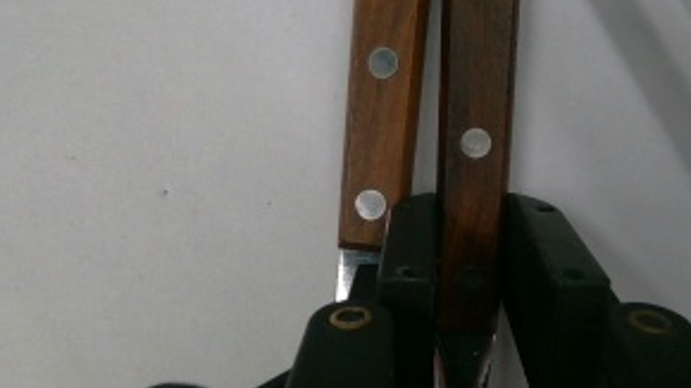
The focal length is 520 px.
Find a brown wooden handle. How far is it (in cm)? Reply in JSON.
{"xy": [382, 191], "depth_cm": 8.5}
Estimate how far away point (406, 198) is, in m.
0.09
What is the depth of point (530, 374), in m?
0.08
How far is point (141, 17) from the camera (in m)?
0.11
